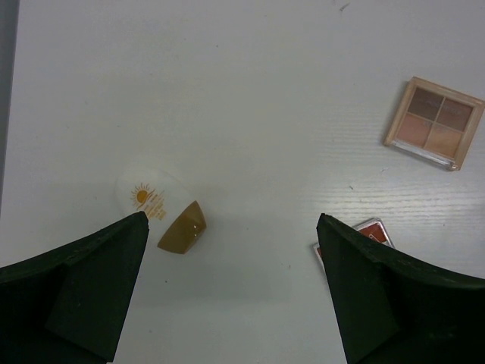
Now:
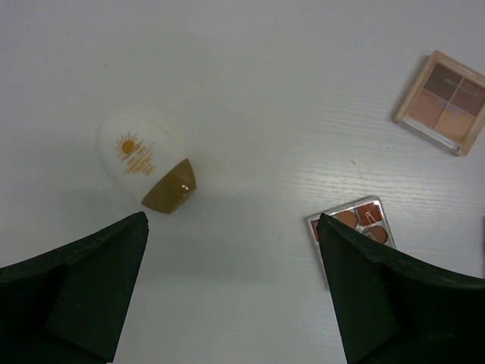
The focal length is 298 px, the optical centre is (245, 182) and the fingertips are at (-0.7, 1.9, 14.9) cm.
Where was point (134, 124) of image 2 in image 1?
[146, 175]
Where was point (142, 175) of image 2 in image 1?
[156, 220]
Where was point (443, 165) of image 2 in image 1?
[440, 181]
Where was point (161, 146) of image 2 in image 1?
[171, 192]
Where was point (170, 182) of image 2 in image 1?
[181, 224]
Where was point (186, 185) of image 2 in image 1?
[197, 225]
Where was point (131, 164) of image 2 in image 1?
[146, 211]
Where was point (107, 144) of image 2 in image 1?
[124, 195]
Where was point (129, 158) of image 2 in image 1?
[144, 206]
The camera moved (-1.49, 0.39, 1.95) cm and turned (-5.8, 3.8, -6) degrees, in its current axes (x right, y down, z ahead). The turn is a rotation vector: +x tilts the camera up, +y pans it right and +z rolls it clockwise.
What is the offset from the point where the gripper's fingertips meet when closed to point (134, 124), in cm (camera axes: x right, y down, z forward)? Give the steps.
Match in image 1: (146, 175)
Lens distortion: small
Without the rotation = (146, 175) rotated by (5.8, -3.8, 6) degrees = (125, 132)
Parallax in x = 125 - 134 = -9 px, too small to triangulate
Depth: about 25.3 cm
Right of the camera = (x - centre x) * depth / focal length = (134 - 245) * 25.3 / 298 = -9.4 cm
Down from the camera = (y - centre y) * depth / focal length = (124 - 182) * 25.3 / 298 = -4.9 cm
Offset = (right, down, depth) - fingertips = (-9.4, -4.9, 25.3) - (-0.7, 1.9, 14.9) = (-8.7, -6.8, 10.4) cm
Is that point where the fingertips would close? no
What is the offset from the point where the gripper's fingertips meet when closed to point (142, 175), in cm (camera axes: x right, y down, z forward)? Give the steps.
Match in image 1: (156, 220)
Lens distortion: small
Without the rotation = (156, 220) rotated by (5.8, -3.8, 6) degrees = (133, 180)
Parallax in x = 133 - 142 = -9 px, too small to triangulate
Depth: about 24.4 cm
Right of the camera = (x - centre x) * depth / focal length = (142 - 245) * 24.4 / 298 = -8.4 cm
Down from the camera = (y - centre y) * depth / focal length = (175 - 182) * 24.4 / 298 = -0.6 cm
Offset = (right, down, depth) - fingertips = (-8.4, -0.6, 24.4) - (-0.7, 1.9, 14.9) = (-7.7, -2.5, 9.5) cm
Is that point where the fingertips would close? no
